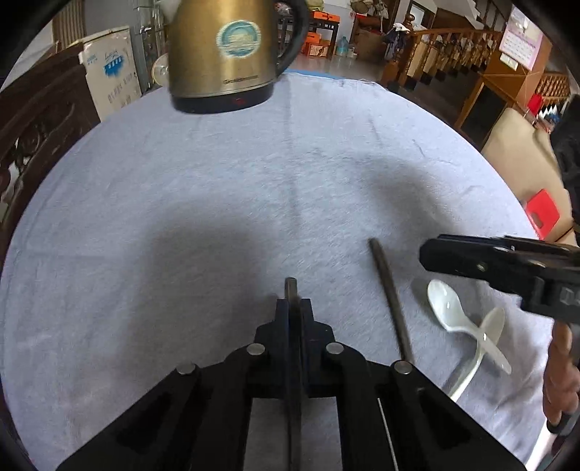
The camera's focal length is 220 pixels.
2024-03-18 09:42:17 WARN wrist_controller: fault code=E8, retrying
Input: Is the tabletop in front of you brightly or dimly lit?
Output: Fairly brightly lit
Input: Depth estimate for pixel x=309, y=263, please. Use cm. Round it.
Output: 15 centimeters or so.
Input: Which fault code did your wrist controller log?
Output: The wrist controller logged fault code E8.
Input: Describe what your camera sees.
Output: A black gripper reaches over a table with a grey-blue covering, where thin dark sticks, white spoon-like utensils and a metallic kettle-like vessel sit, with a second black gripper and a person's hand at the right and a cluttered room behind.
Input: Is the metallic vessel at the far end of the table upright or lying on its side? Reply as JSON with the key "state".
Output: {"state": "upright"}
